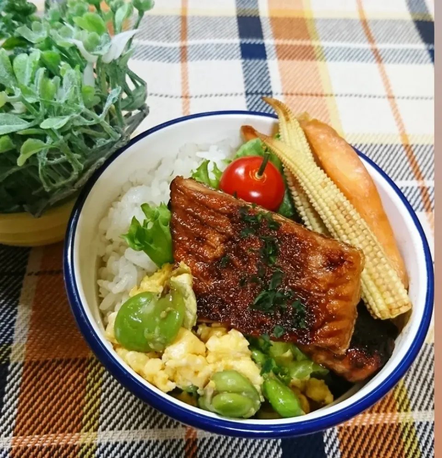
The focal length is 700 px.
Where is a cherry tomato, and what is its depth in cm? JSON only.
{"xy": [254, 182], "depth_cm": 27.1}
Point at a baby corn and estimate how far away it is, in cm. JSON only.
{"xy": [347, 231], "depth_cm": 26.1}
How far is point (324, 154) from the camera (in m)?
0.285
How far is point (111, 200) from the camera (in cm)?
28.2
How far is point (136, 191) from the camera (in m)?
0.282
